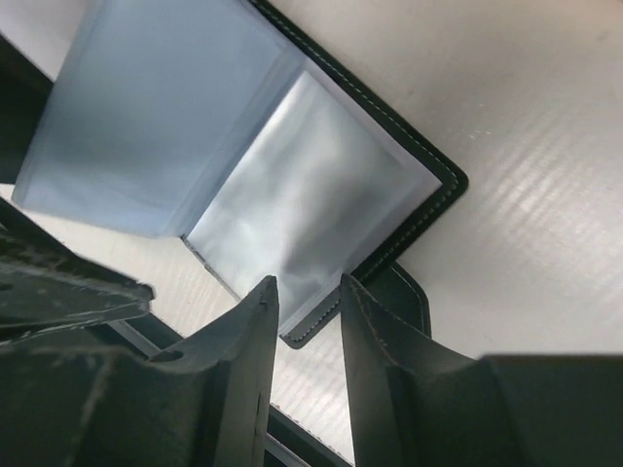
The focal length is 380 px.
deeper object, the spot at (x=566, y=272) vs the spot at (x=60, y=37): the spot at (x=60, y=37)
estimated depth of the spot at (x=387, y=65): 13 cm
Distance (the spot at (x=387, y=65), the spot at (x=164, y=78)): 7 cm
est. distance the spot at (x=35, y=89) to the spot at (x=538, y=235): 17 cm
